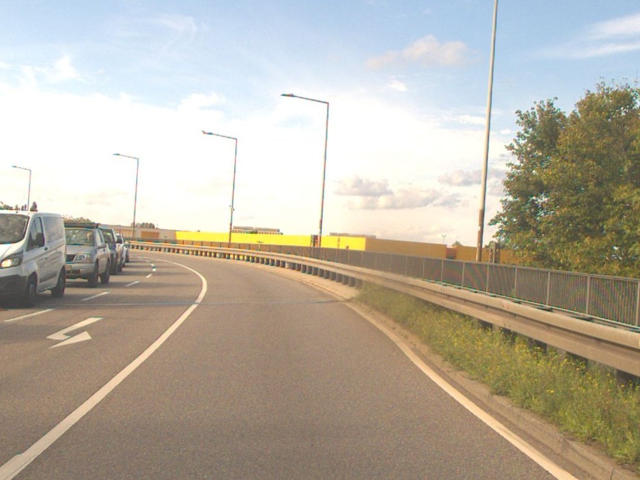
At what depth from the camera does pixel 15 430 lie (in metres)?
7.58

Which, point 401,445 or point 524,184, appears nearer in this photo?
point 401,445

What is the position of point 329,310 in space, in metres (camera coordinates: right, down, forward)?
(0.20, 1.46, 21.15)

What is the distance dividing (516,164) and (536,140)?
0.88m

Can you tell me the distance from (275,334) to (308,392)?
5.70 m

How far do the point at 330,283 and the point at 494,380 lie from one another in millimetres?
22247

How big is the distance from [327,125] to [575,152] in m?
28.5

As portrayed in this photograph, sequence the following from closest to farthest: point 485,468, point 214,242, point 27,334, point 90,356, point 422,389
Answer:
point 485,468 → point 422,389 → point 90,356 → point 27,334 → point 214,242

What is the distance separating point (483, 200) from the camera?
2743 cm

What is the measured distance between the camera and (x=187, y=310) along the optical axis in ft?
64.6

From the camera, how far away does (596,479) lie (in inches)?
250

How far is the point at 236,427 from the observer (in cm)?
785

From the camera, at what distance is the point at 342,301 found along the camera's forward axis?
79.6ft

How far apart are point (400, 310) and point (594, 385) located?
8.76 metres

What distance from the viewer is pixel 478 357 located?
9869mm

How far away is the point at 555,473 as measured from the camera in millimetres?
6493

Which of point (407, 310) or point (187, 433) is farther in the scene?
point (407, 310)

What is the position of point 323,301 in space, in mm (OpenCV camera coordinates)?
(85, 1469, 24345)

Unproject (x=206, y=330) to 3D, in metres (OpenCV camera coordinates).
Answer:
(-1.87, 1.43, 15.90)

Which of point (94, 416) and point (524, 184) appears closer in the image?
point (94, 416)

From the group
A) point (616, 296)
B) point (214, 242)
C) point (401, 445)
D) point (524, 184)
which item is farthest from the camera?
point (214, 242)

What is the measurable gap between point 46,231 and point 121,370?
10860 mm

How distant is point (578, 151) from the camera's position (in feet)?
80.8
